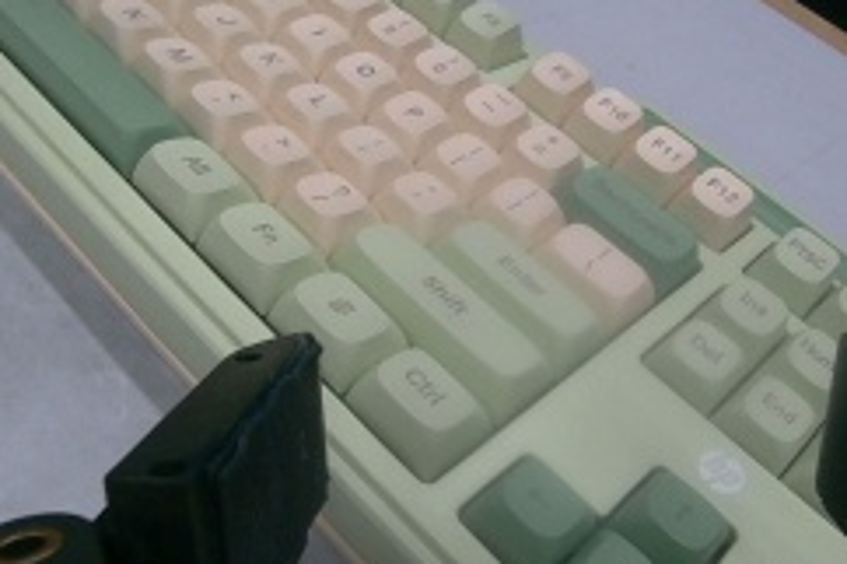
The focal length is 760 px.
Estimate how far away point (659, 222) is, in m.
0.184
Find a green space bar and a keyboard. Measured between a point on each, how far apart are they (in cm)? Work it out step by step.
Green space bar: at (103, 99), depth ≈ 16.4 cm
Keyboard: at (281, 120), depth ≈ 18.1 cm
Gap across the image ≈ 3.4 cm
Depth gap = 18.1 - 16.4 = 1.7 cm
Straight-line distance = √(gap across the image² + depth gap²) = √(3.4² + 1.7²) = 3.8 cm
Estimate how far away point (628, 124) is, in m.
0.203
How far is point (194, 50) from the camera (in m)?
0.182
